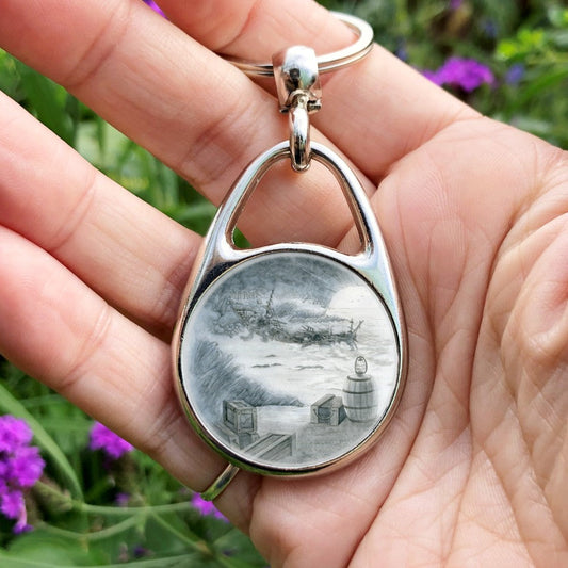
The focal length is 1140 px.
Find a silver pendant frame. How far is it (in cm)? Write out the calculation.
Location: (233, 257)
Endpoints: (278, 474), (313, 145)
Span in pixels = √((313 - 278)² + (474 - 145)²) = 331 px
Physical span ≈ 5.4 cm
Depth = focal length · physical span / span in pixels = 1140 · 5.4 / 331 = 18.6 cm
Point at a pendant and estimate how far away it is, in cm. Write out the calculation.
Location: (292, 326)
Endpoints: (286, 473), (302, 48)
Span in pixels = √((302 - 286)² + (473 - 48)²) = 425 px
Physical span ≈ 6.9 cm
Depth = focal length · physical span / span in pixels = 1140 · 6.9 / 425 = 18.5 cm
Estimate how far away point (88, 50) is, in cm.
19.3
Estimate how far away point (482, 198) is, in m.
0.186
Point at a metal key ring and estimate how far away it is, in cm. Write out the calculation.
Location: (322, 60)
Endpoints: (241, 70), (372, 37)
Span in pixels = √((372 - 241)² + (70 - 37)²) = 135 px
Physical span ≈ 2.4 cm
Depth = focal length · physical span / span in pixels = 1140 · 2.4 / 135 = 20.3 cm
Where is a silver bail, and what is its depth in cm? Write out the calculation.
Location: (298, 97)
Endpoints: (295, 46), (302, 171)
Span in pixels = √((302 - 295)² + (171 - 46)²) = 125 px
Physical span ≈ 2.1 cm
Depth = focal length · physical span / span in pixels = 1140 · 2.1 / 125 = 19.2 cm
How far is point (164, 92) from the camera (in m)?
0.196
